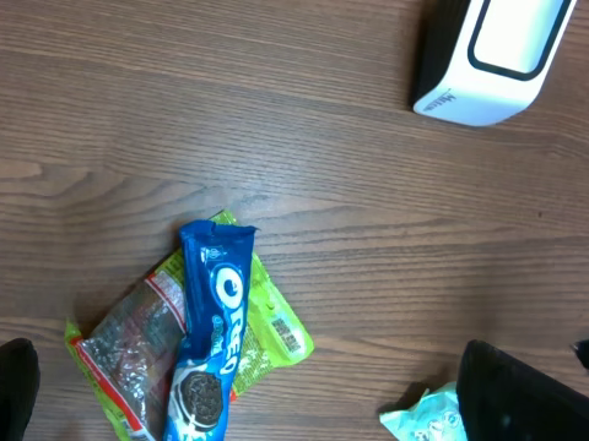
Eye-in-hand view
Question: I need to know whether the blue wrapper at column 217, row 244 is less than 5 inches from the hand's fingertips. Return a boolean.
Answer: False

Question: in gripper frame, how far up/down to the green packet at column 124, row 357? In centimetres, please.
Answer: 14.6 centimetres down.

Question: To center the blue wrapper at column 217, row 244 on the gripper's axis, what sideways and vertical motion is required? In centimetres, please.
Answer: 1.8 centimetres left, 6.9 centimetres down.

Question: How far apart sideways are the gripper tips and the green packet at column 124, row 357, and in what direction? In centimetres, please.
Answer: 8.7 centimetres left.

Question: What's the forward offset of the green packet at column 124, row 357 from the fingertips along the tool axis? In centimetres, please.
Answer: ~14.8 centimetres.

